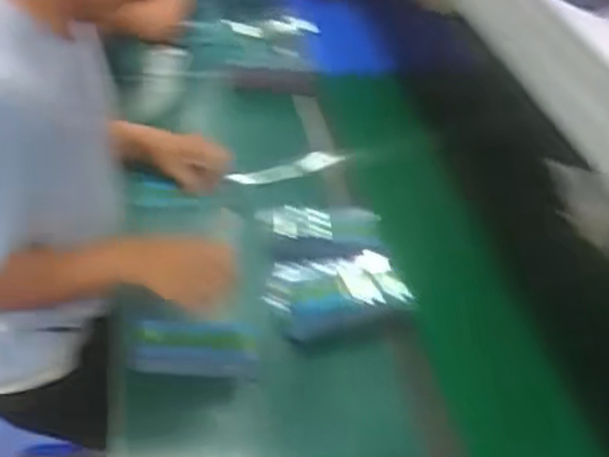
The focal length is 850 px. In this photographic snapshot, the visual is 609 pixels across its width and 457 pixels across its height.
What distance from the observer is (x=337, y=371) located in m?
1.101

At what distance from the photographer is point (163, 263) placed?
3.407ft

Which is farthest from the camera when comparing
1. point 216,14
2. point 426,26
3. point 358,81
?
point 426,26

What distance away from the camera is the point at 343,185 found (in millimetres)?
1439

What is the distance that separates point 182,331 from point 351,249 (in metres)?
0.290

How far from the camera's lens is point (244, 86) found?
1713mm

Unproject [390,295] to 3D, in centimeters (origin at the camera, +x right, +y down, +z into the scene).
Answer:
(10.7, 8.7, 114.3)

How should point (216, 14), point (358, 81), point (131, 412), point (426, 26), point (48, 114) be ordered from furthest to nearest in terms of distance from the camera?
point (426, 26), point (216, 14), point (358, 81), point (131, 412), point (48, 114)

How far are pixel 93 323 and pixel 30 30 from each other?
44.1cm

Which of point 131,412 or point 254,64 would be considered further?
point 254,64

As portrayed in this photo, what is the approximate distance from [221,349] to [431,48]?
1.338 metres

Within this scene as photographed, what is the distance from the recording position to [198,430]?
1.128 m

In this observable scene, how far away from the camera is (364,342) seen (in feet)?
3.736

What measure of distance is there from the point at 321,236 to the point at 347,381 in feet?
0.866

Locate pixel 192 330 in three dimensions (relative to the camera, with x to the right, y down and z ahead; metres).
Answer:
(-0.147, 0.133, 1.103)

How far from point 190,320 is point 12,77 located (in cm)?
38.7

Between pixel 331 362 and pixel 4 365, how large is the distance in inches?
19.36

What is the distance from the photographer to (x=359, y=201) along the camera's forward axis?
1413 millimetres

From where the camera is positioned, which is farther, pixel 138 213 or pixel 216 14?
pixel 216 14

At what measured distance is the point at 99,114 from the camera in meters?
1.262

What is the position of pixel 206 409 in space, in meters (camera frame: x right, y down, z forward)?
(-0.129, 0.238, 1.114)

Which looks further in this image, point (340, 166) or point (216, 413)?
point (340, 166)

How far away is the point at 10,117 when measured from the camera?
3.181 ft
